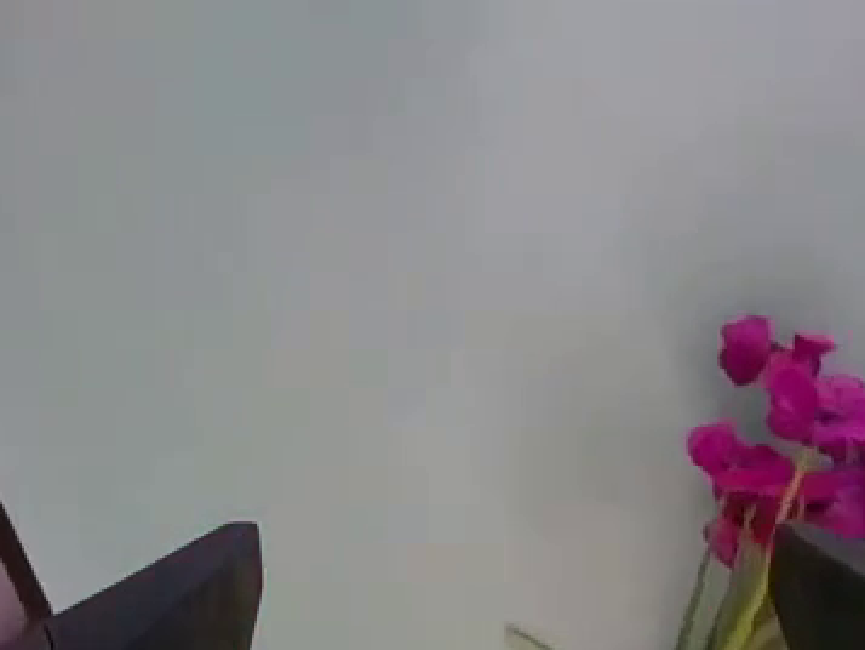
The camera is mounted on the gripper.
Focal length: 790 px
Would the gripper still be short of the loose purple flower seen at <854, 462> after advancing 3 inches in the direction it points? Yes or no?
yes

What's the lateral misalignment of the loose purple flower seen at <854, 462> relative to the jaws? Answer in inches.
To be in line with the loose purple flower seen at <854, 462>, the fingertips should slide 4.1 inches right.

